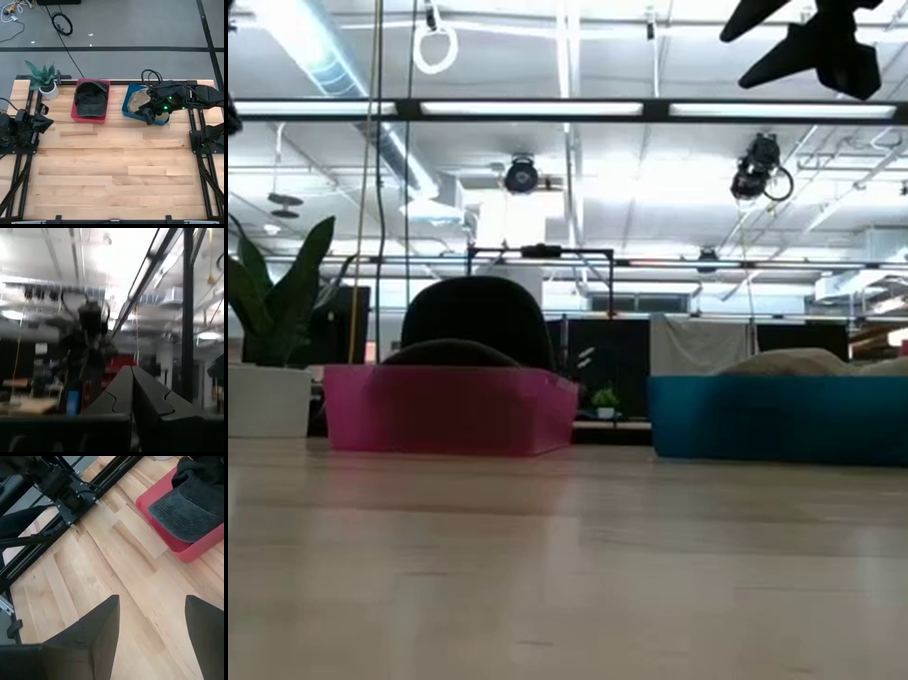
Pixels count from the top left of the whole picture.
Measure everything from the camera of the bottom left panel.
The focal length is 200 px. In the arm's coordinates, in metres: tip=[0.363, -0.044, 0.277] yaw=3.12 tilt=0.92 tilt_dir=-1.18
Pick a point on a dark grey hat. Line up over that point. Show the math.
Dark grey hat: pixel (211, 489)
Spot straight below the gripper: (220, 647)
Offset right in the image ≈ 0.041 m (measured parallel to the ground, though from here the point appears left of the landing spot)
Offset up in the image ≈ 0.261 m
Image right, in the arm's axes = (cos(yaw), sin(yaw)) = (cos(3.12), sin(3.12)) = (-1.000, 0.022)
Image up, in the arm's axes = (-sin(yaw), cos(yaw)) = (-0.022, -1.000)
Move = offset right · image right + offset up · image up = 0.041 · (-1.000, 0.022) + 0.261 · (-0.022, -1.000) = (-0.047, -0.260) m
New position = tip + move = (0.363, -0.044) + (-0.047, -0.260) = (0.316, -0.304) m
Distance to move = √((-0.047)² + (-0.260)²) = 0.264 m
Lined up before moving (within 0.02 m)? 0.264 ≥ 0.02, so no
